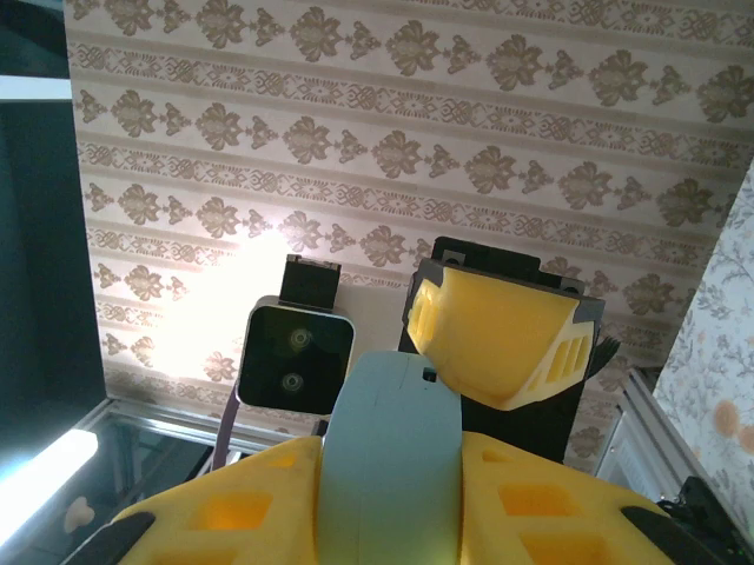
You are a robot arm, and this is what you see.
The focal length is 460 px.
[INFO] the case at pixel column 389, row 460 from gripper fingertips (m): 0.016
